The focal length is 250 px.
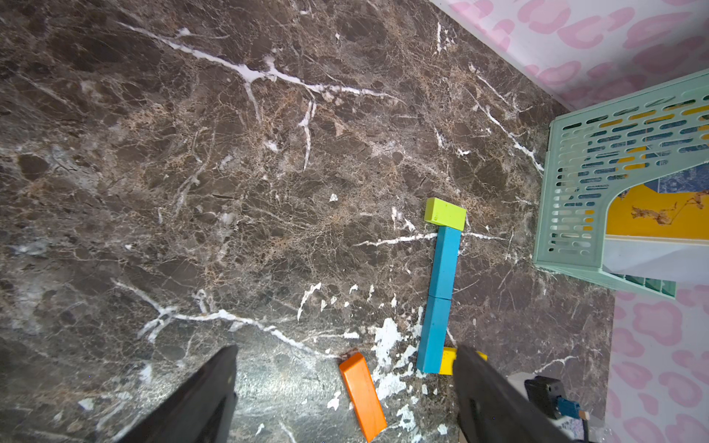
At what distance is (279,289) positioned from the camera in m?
0.258

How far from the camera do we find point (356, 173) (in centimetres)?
29.6

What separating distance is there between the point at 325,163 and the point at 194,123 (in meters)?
0.129

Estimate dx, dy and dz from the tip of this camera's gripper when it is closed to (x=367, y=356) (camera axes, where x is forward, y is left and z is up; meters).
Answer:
(0.206, -0.025, -0.103)

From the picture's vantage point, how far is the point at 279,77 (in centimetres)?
25.9

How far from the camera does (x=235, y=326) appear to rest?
240mm

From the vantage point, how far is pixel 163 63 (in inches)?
8.55

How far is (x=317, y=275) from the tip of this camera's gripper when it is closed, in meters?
0.182

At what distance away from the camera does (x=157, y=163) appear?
0.705 ft

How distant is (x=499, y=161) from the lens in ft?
1.333

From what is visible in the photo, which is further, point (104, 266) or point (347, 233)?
point (347, 233)

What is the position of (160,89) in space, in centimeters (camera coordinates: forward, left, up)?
(21.6, 16.2, 10.8)

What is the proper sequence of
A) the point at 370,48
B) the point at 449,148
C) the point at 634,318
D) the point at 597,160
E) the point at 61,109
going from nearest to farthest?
the point at 61,109
the point at 370,48
the point at 449,148
the point at 597,160
the point at 634,318

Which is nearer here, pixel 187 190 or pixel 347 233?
pixel 187 190

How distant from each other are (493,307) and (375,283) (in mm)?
228

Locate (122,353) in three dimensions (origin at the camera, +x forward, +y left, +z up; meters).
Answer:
(0.204, 0.185, -0.102)

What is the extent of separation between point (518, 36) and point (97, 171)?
58.6cm

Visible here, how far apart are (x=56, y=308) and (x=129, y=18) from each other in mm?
226

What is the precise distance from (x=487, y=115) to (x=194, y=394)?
467 mm

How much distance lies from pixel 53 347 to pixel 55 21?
9.17 inches

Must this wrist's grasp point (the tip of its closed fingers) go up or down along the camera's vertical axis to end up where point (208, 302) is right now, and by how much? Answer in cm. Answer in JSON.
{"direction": "down", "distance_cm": 2.0}

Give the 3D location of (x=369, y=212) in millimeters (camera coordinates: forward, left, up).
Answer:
(303, -27, 11)

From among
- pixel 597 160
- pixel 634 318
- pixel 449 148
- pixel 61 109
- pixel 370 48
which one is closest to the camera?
pixel 61 109

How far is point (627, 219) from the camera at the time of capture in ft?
1.212

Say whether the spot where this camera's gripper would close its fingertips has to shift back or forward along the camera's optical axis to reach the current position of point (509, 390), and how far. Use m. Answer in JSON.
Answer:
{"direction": "back", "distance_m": 0.025}

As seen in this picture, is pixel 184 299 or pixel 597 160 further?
pixel 597 160

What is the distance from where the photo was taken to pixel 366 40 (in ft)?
0.992
